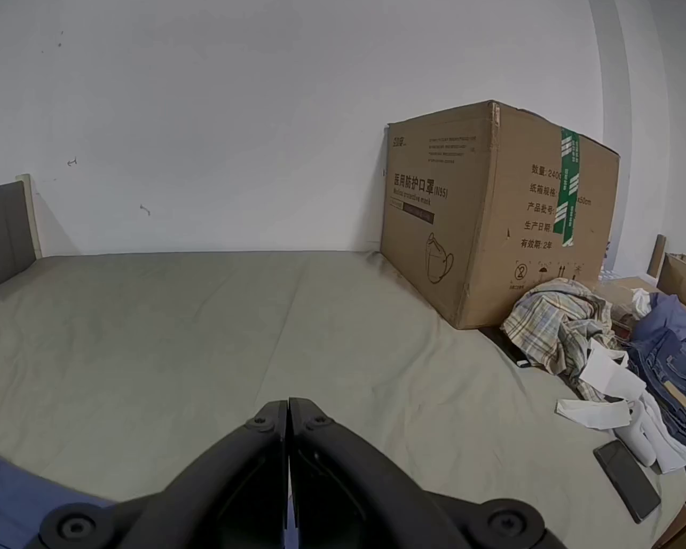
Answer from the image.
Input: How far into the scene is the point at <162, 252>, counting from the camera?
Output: 100.8 cm
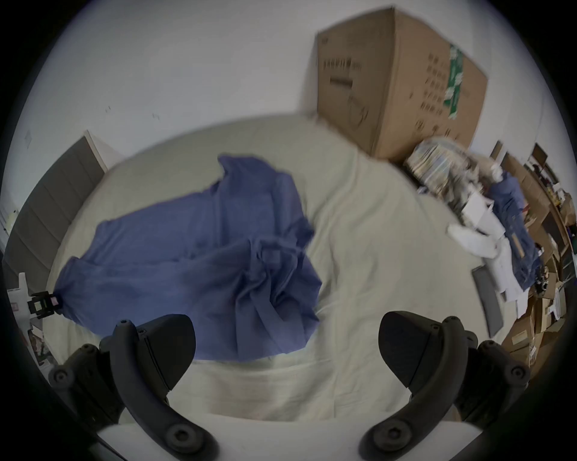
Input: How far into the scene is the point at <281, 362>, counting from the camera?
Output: 16.9 cm
